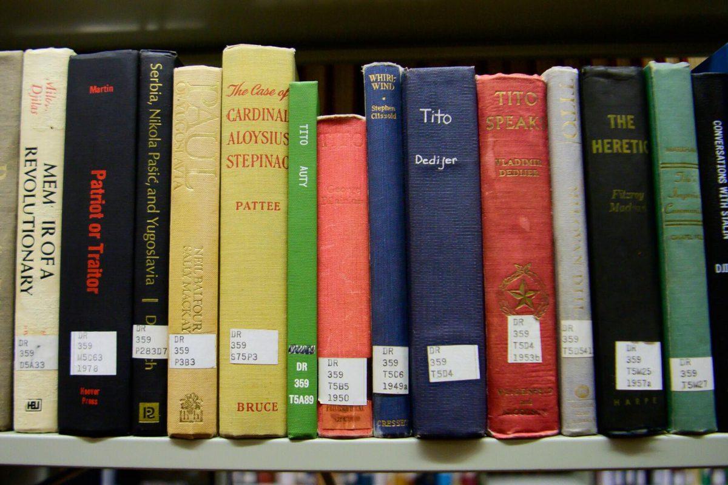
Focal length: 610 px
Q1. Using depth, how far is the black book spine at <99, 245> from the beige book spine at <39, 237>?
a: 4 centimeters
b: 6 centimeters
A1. a

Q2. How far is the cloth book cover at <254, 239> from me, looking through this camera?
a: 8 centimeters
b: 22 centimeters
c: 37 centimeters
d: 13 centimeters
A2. c

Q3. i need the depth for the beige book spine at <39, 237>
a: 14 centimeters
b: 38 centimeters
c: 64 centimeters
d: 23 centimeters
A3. b

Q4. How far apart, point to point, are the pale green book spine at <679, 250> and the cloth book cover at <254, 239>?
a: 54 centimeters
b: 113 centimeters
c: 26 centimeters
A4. c

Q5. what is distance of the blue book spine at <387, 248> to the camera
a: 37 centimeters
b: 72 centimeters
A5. a

